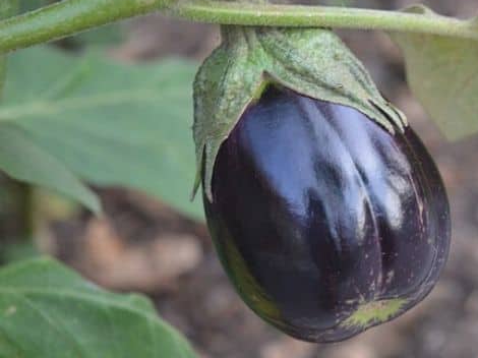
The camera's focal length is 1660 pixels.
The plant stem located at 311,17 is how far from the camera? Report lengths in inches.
Approximately 27.2 inches.
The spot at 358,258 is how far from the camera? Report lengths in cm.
The spot at 358,258 sits about 69.2 centimeters away.
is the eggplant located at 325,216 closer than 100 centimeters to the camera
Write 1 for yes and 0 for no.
1
